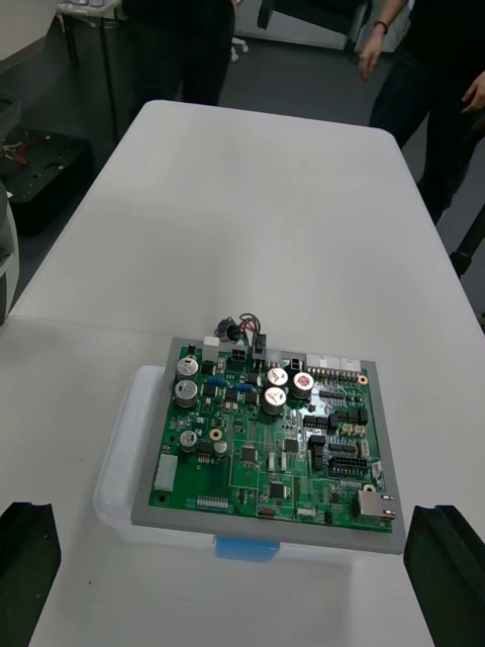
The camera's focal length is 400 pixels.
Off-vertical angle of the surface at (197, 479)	89°
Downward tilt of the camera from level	47°
